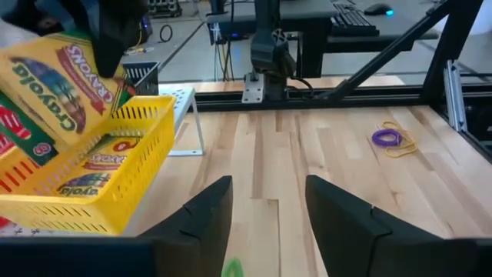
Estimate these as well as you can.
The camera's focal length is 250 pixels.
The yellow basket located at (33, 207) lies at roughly 17.2 cm from the camera.
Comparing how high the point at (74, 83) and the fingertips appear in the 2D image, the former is higher.
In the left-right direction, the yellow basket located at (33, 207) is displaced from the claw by 16.0 cm to the left.
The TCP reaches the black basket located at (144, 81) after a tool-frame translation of 15.6 cm to the left, 1.6 cm up and 25.7 cm forward.
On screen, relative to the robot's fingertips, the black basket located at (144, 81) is higher.
